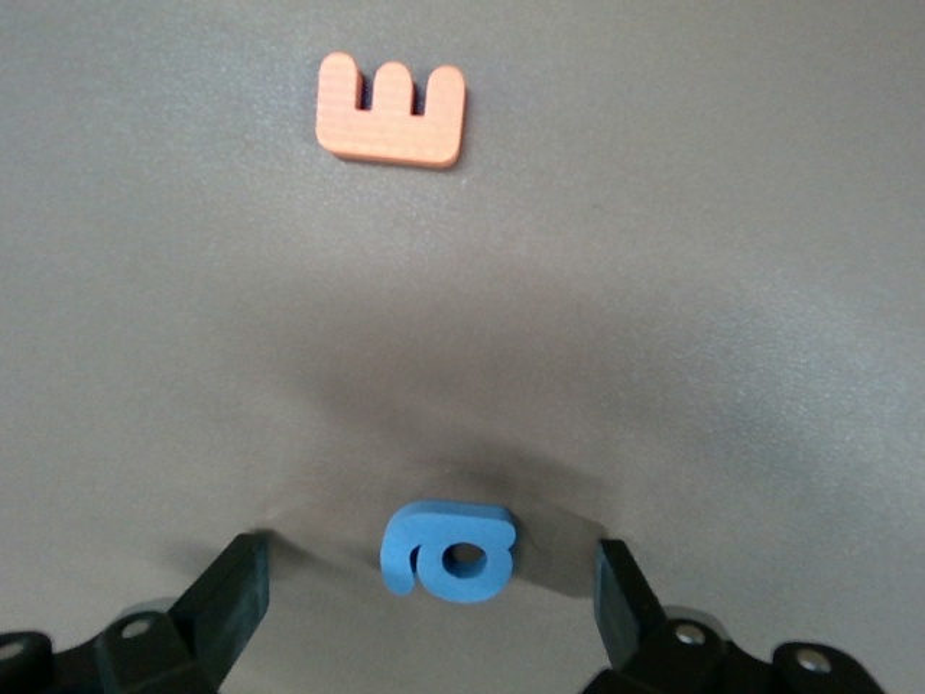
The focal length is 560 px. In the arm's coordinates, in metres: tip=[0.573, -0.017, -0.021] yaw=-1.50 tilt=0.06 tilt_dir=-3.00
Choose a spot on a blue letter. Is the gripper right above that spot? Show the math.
Blue letter: pixel (425, 531)
Spot straight below the gripper: (431, 565)
Offset right in the image: about 0.000 m
Offset up in the image: about 0.021 m
Image right, in the arm's axes = (cos(yaw), sin(yaw)) = (cos(-1.50), sin(-1.50)) = (0.071, -0.997)
Image up, in the arm's axes = (-sin(yaw), cos(yaw)) = (0.997, 0.071)
Move = offset right * image right + offset up * image up = 0.000 * (0.071, -0.997) + 0.021 * (0.997, 0.071) = (0.021, 0.001) m
New position = tip + move = (0.573, -0.017) + (0.021, 0.001) = (0.594, -0.016) m
Distance to move = sqrt(0.021^2 + 0.001^2) = 0.021 m
Lined up (within 0.02 m)? 0.021 >= 0.02, so no
